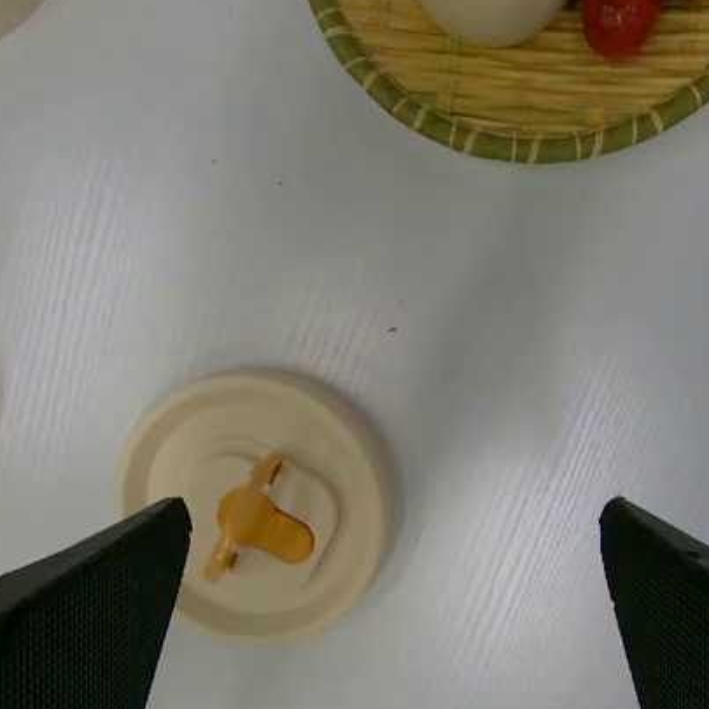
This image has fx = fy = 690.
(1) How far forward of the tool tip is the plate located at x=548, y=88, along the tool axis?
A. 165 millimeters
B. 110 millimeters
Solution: A
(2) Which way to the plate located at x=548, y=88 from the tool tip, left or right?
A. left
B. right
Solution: B
